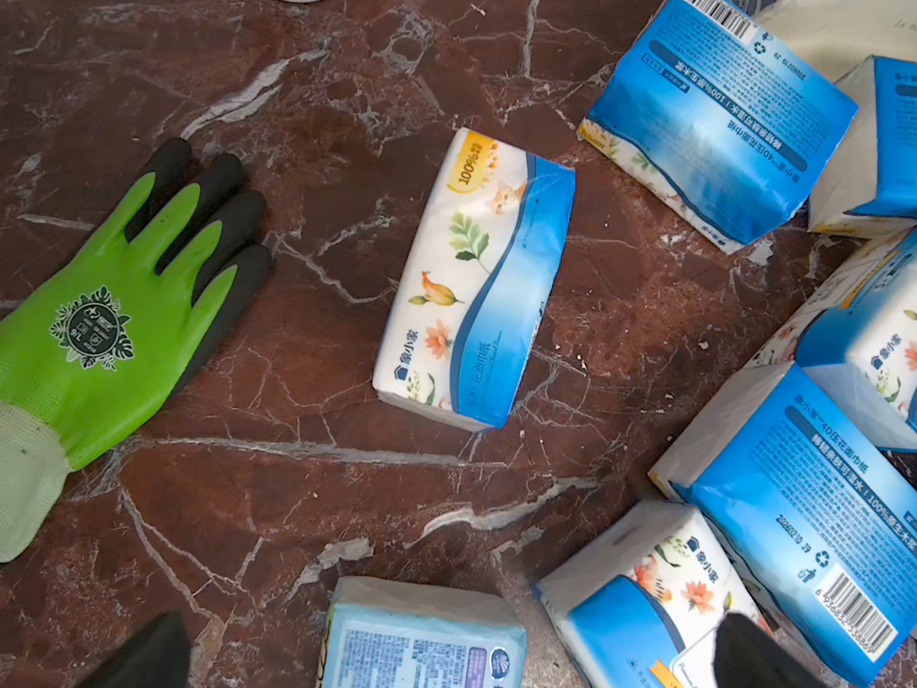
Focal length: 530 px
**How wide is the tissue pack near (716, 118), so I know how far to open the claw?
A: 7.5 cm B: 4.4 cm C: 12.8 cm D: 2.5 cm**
C: 12.8 cm

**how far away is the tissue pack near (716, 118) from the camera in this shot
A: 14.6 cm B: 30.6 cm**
B: 30.6 cm

